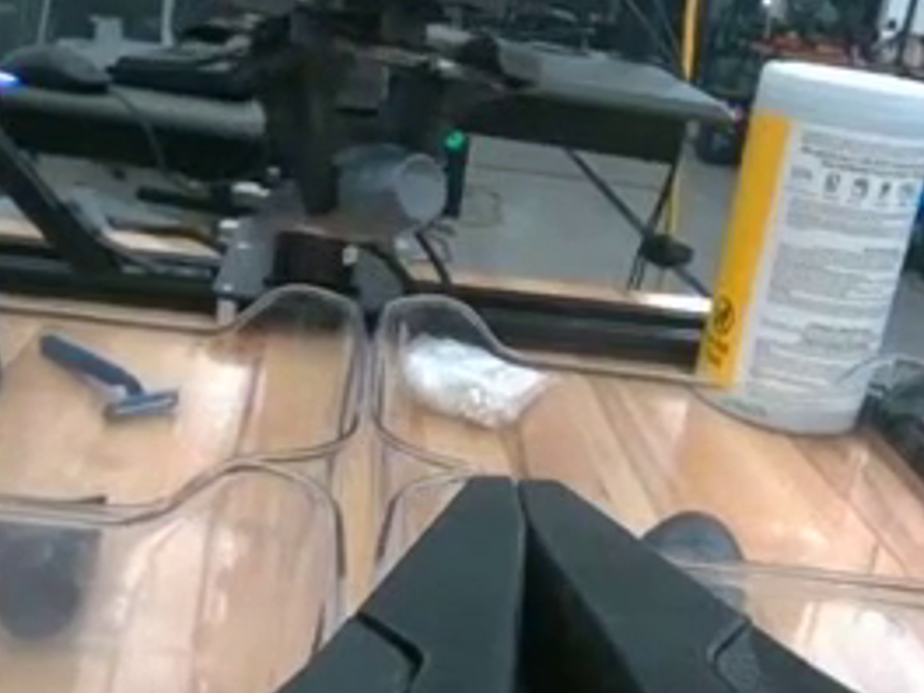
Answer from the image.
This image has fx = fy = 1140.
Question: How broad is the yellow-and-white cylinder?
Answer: 10.1 centimeters

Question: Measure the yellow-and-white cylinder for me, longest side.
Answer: 21.4 centimeters

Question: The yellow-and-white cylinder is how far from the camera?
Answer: 64.1 centimeters

